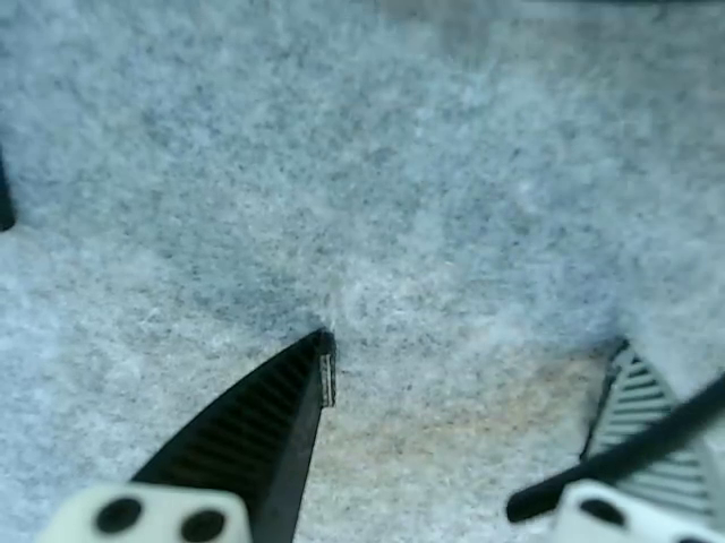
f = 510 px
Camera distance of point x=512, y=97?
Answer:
Looks like 8.6 centimeters.
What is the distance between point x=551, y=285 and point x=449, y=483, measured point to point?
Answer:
Around 7.1 centimeters, point to point.
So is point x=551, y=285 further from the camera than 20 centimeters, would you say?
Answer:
No
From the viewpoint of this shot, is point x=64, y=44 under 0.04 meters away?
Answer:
No
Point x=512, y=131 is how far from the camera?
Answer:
Depth: 8.9 centimeters.
